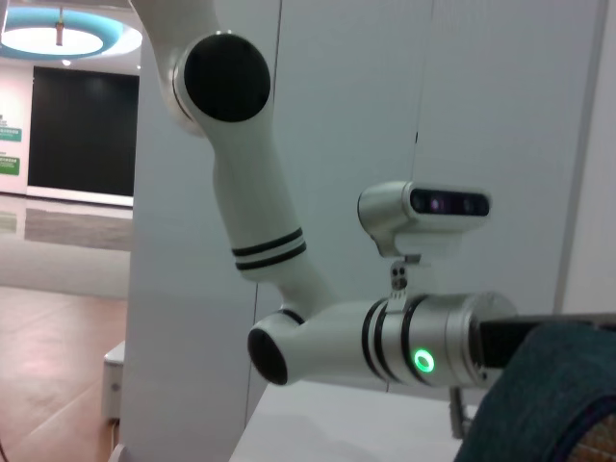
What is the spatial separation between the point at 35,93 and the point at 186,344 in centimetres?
324.3

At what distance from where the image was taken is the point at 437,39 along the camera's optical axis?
1.177 metres

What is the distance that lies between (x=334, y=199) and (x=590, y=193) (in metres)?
0.504

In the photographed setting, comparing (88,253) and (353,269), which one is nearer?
(353,269)

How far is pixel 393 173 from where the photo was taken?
4.041 feet

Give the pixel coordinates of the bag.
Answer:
(549,395)

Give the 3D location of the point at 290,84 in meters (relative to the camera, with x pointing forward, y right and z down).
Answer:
(1.230, -0.051, -0.316)

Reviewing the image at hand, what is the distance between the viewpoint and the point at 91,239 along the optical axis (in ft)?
13.122

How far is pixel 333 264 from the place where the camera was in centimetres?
128.5

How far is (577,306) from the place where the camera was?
44.81 inches

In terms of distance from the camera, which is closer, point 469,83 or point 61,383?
point 469,83

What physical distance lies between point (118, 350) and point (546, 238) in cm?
136.7

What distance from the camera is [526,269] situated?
1.229 m

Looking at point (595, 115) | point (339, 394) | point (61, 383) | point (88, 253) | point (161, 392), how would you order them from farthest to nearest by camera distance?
point (88, 253) > point (61, 383) > point (161, 392) > point (595, 115) > point (339, 394)

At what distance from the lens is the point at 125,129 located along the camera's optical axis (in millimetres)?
3957

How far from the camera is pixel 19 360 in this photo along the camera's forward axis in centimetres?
235.2

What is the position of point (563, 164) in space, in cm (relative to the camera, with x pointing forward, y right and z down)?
(118.6, 50.3, -14.1)

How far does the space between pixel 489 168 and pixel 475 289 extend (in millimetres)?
257
